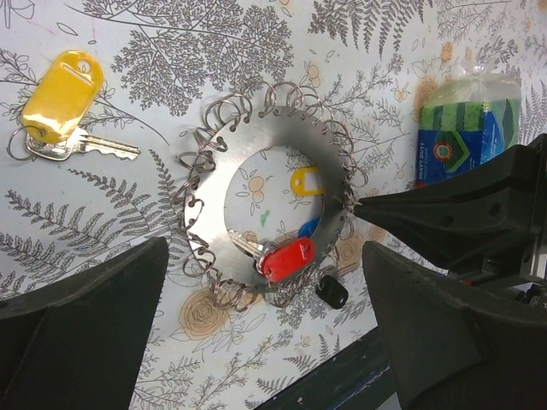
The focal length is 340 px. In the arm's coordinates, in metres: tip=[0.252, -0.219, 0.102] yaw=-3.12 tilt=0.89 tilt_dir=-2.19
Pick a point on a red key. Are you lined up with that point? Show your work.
Red key: pixel (293, 256)
Spot straight below the gripper: (187, 214)
Gap right in the image ≈ 0.080 m
Gap up in the image ≈ -0.042 m
Image right, in the arm's axes = (cos(yaw), sin(yaw)) = (cos(-3.12), sin(-3.12)) = (-1.000, -0.022)
Image up, in the arm's axes = (-sin(yaw), cos(yaw)) = (0.022, -1.000)
Move = gap right × image right + gap up × image up = 0.080 × (-1.000, -0.022) + (-0.042) × (0.022, -1.000) = (-0.081, 0.040) m
Goal = tip + move = (0.252, -0.219) + (-0.081, 0.040) = (0.171, -0.179) m
Length of the move = √((-0.081)² + 0.040²) = 0.090 m
Lined up (within 0.02 m)? 0.090 ≥ 0.02, so no
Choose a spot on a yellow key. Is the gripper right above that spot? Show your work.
Yellow key: pixel (65, 93)
Spot straight below the gripper: (187, 214)
Gap right in the image ≈ -0.063 m
Gap up in the image ≈ 0.069 m
Image right, in the arm's axes = (cos(yaw), sin(yaw)) = (cos(-3.12), sin(-3.12)) = (-1.000, -0.022)
Image up, in the arm's axes = (-sin(yaw), cos(yaw)) = (0.022, -1.000)
Move = gap right × image right + gap up × image up = -0.063 × (-1.000, -0.022) + 0.069 × (0.022, -1.000) = (0.065, -0.068) m
Goal = tip + move = (0.252, -0.219) + (0.065, -0.068) = (0.317, -0.287) m
Length of the move = √(0.065² + (-0.068)²) = 0.094 m
Lined up (within 0.02 m)? 0.094 ≥ 0.02, so no
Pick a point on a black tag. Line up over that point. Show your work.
Black tag: pixel (329, 289)
Spot straight below the gripper: (187, 214)
Gap right in the image ≈ 0.131 m
Gap up in the image ≈ -0.087 m
Image right, in the arm's axes = (cos(yaw), sin(yaw)) = (cos(-3.12), sin(-3.12)) = (-1.000, -0.022)
Image up, in the arm's axes = (-sin(yaw), cos(yaw)) = (0.022, -1.000)
Move = gap right × image right + gap up × image up = 0.131 × (-1.000, -0.022) + (-0.087) × (0.022, -1.000) = (-0.133, 0.084) m
Goal = tip + move = (0.252, -0.219) + (-0.133, 0.084) = (0.119, -0.135) m
Length of the move = √((-0.133)² + 0.084²) = 0.157 m
Already lined up (within 0.02 m)? 0.157 ≥ 0.02, so no
